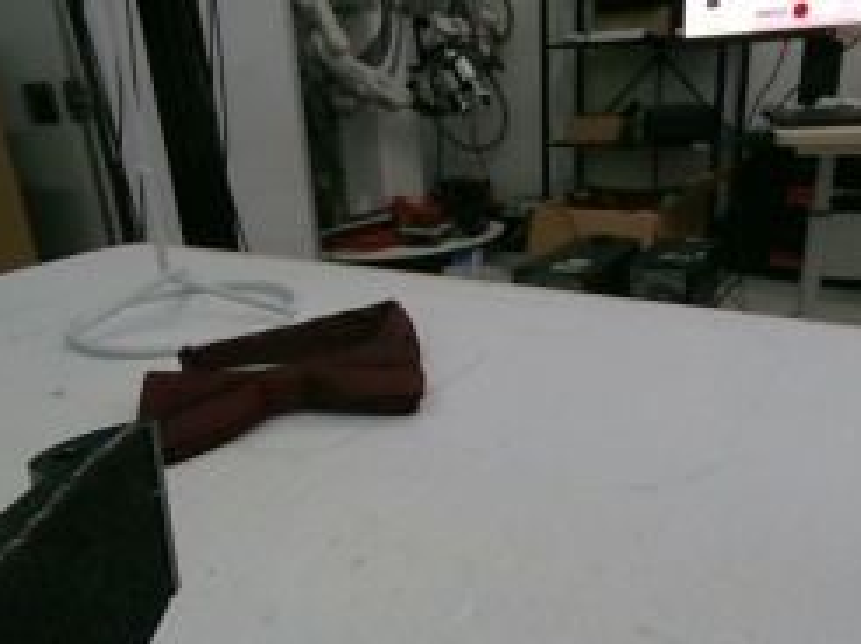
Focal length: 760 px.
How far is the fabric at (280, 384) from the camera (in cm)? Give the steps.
Real size ≈ 12.0 cm
Edges: (145, 415), (418, 353)
Size in pixels = √((418 - 145)² + (415 - 353)²) = 280 px
Distance = focal length × real size / size in pixels = 760 × 12.0 / 280 = 32.6 cm
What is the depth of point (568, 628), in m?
0.195
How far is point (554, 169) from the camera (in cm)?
362.0
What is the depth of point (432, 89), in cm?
323.2
